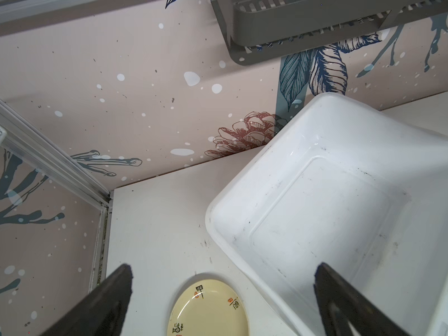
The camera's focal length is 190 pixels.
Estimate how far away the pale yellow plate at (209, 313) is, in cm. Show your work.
Actual size: about 13.6 cm
Opposite edges: (173, 307), (243, 307)
Size in pixels = 243 - 173 = 70 px
Depth = focal length * actual size / size in pixels = 190 * 13.6 / 70 = 36.9 cm
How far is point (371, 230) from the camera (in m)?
0.408
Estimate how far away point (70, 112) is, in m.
0.378
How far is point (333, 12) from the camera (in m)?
0.203
